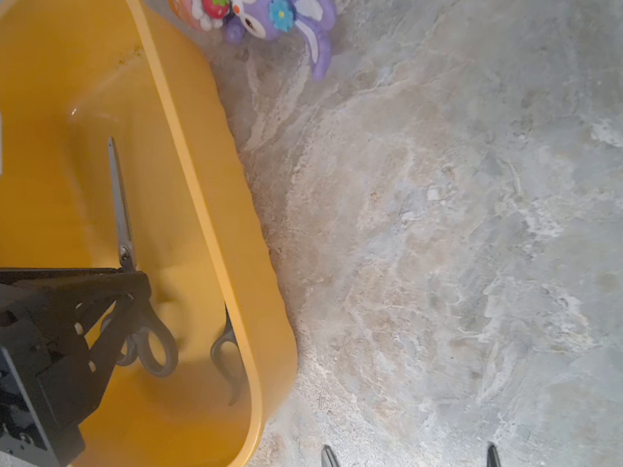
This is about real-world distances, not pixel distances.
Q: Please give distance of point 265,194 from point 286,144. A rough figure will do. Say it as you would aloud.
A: Three centimetres.
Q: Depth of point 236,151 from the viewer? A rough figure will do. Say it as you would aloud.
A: Twenty-four centimetres.
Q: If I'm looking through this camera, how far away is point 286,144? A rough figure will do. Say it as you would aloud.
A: Twenty-three centimetres.
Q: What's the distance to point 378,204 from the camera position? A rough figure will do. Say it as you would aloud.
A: Twenty-one centimetres.
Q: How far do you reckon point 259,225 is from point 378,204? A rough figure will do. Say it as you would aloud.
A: Seven centimetres.
